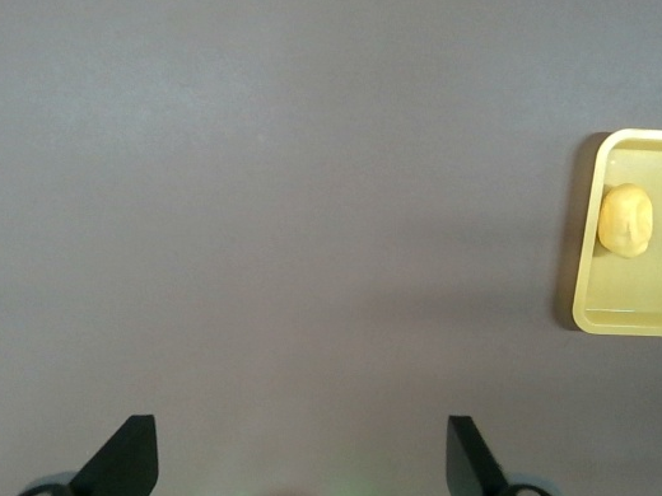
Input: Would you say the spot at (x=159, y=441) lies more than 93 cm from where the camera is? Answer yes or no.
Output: no
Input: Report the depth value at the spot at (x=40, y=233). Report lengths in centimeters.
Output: 65 cm
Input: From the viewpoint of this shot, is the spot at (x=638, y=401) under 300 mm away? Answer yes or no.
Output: no
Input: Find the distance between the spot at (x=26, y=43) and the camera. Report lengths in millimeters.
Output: 605 mm
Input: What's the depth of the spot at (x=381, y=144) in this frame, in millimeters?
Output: 622 mm
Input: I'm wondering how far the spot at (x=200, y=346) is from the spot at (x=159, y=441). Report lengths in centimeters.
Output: 16 cm
